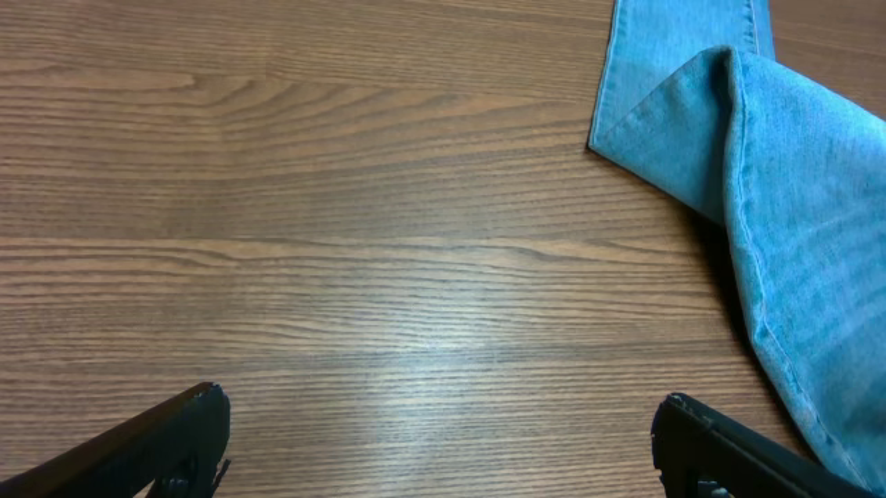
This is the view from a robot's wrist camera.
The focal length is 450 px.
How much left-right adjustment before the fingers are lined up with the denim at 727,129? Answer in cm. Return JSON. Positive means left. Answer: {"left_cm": -19.0}
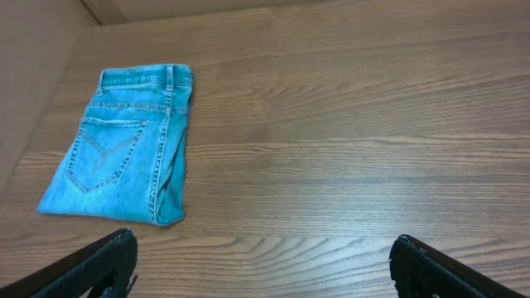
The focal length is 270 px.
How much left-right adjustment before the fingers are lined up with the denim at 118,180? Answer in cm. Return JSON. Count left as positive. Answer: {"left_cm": 24.2}
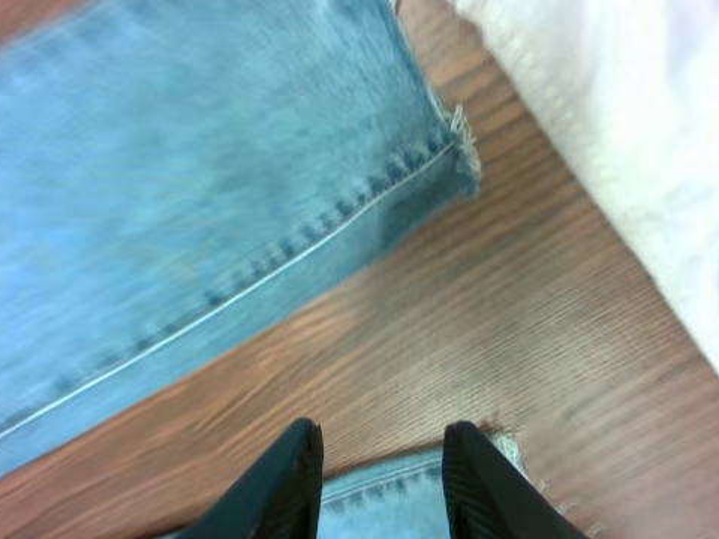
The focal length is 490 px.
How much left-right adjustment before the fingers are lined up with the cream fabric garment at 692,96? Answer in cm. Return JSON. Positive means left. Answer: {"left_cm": -11.8}
